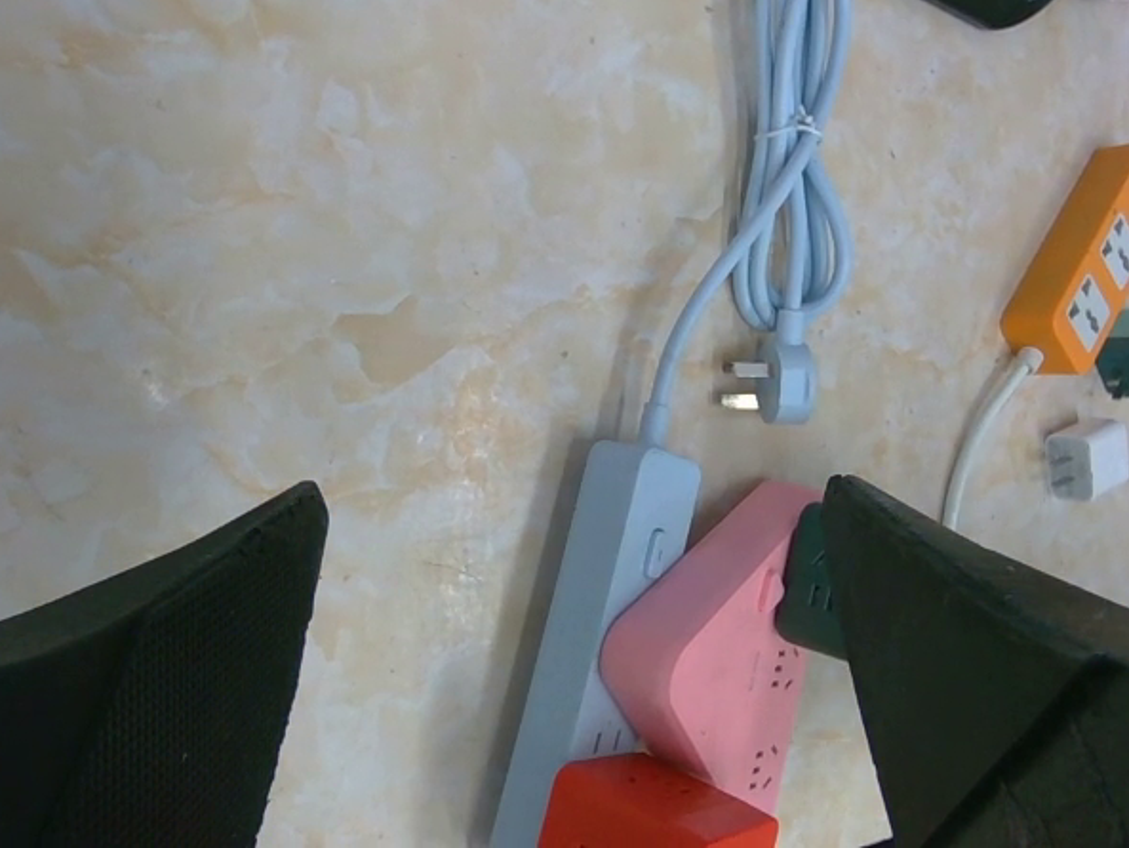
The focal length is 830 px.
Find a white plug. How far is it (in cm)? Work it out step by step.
Location: (1089, 452)
Opposite edges: (1048, 460), (1128, 460)
Apparent size = 1128 − 1048 = 80 px
Actual size ≈ 4.9 cm
Depth = focal length × actual size ÷ apparent size = 830 × 4.9 ÷ 80 = 50.8 cm
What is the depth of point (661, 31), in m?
0.340
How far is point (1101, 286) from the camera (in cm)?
47.0
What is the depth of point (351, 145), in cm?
27.6
